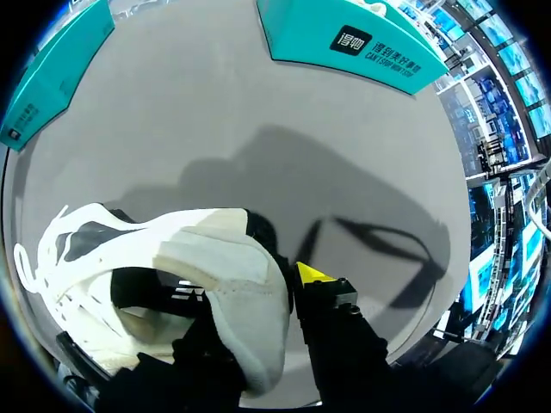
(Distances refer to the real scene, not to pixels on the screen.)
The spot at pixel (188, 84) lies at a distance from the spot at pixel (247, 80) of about 8.3 centimetres.
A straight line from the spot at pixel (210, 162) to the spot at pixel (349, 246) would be 19.3 centimetres long.
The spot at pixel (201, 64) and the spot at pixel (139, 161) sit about 16.6 centimetres from each other.
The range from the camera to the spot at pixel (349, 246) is 21.4 centimetres.
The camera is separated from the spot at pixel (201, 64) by 19.9 centimetres.
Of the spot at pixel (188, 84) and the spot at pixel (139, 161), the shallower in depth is the spot at pixel (139, 161).
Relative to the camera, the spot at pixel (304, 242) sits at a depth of 20.0 centimetres.
